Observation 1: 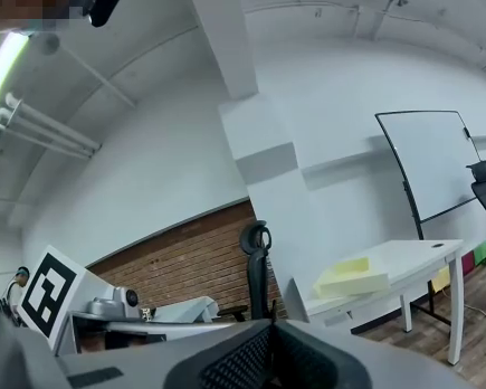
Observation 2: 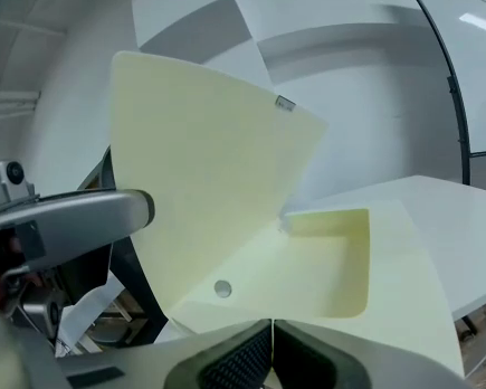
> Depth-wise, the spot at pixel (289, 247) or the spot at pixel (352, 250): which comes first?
The spot at pixel (352, 250)
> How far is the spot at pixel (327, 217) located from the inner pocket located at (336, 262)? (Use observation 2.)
4.0 inches
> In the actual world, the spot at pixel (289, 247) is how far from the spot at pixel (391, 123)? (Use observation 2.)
33.3 inches
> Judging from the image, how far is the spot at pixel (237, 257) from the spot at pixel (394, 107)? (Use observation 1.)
79.2 inches
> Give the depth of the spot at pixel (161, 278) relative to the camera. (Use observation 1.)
55.0 inches
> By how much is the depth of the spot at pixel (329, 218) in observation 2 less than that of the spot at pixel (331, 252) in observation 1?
32.6 inches
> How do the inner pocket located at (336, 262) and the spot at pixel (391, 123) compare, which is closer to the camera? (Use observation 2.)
The inner pocket located at (336, 262)
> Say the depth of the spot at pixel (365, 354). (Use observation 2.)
1.5 inches
